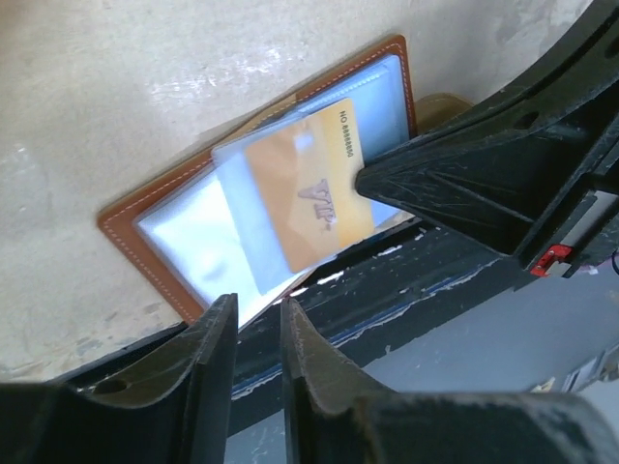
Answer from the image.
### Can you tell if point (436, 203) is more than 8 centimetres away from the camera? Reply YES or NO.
YES

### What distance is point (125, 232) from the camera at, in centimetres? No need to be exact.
Around 17 centimetres.

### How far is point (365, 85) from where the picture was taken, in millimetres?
187 millimetres, roughly.

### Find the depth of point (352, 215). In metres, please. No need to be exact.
Depth: 0.23 metres.

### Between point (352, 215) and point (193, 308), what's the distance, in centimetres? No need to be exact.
Best guess: 10 centimetres.

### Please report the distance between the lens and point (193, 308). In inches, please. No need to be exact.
The depth is 8 inches.

